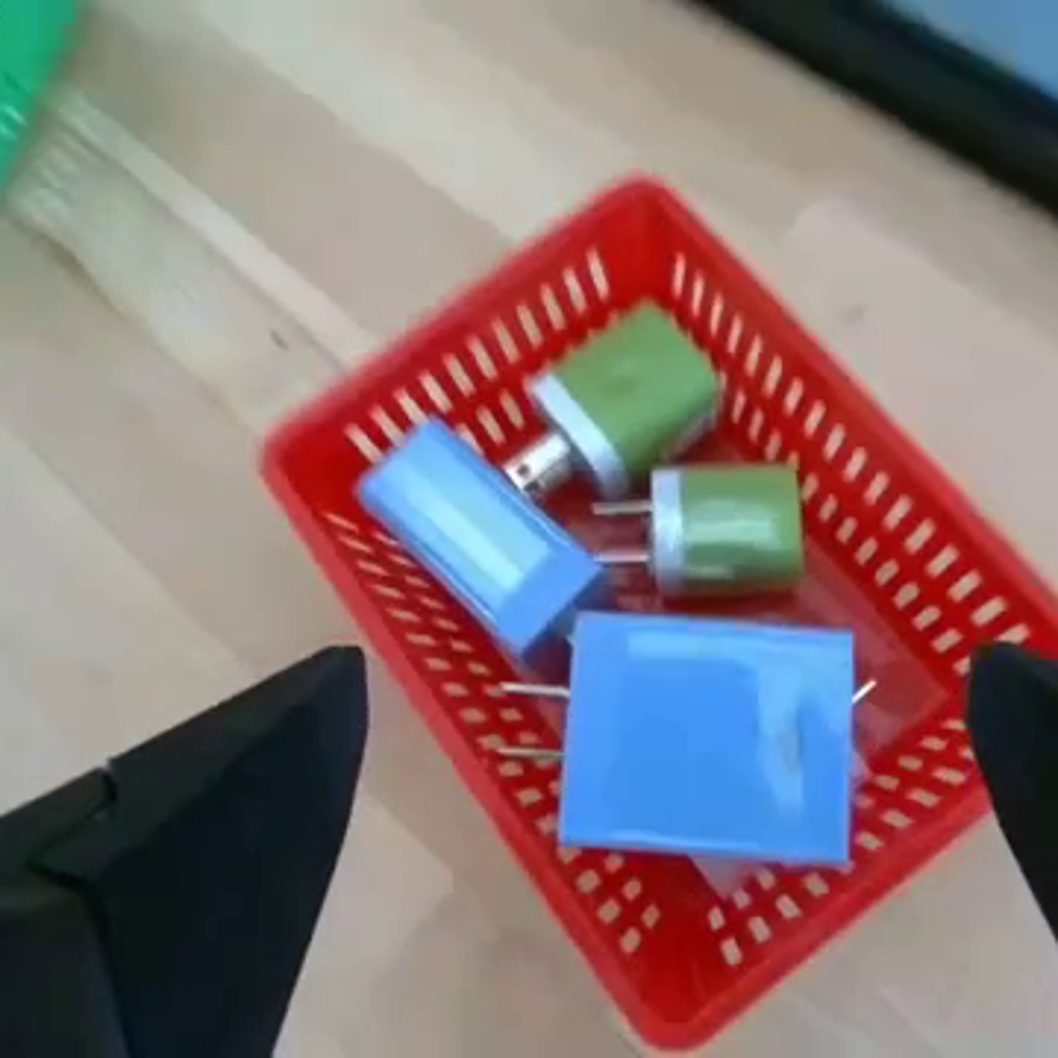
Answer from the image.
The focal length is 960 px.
[request] Hey, how wide's the red basket in centimeters? Number only.
[reply] 11.3
[request] How wide must the gripper open to fit around the light blue block seen at (706, 753) in centimeters? Number only.
[reply] 5.5
[request] How far is the red basket from me, looking through this camera in centimeters? Number only.
[reply] 21.7
[request] Compute the depth of the light blue block seen at (706, 753) in camera coordinates. In centimeters, please. Number only.
[reply] 18.4
